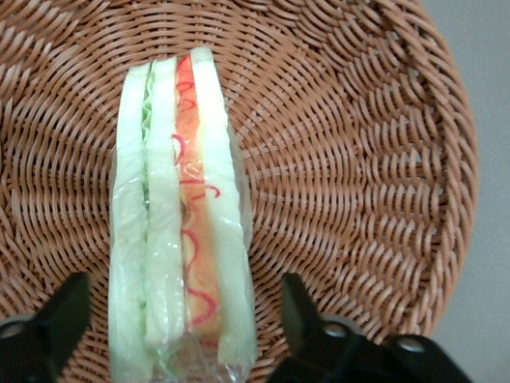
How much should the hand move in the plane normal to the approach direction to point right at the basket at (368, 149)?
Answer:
The gripper should go 10.3 cm right and 5.0 cm up.
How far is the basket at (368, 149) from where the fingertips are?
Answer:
13.2 cm away.
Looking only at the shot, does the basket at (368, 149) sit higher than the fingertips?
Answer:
Yes.
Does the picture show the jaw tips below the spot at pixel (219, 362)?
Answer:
No.
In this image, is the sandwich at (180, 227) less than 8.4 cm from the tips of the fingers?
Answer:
yes
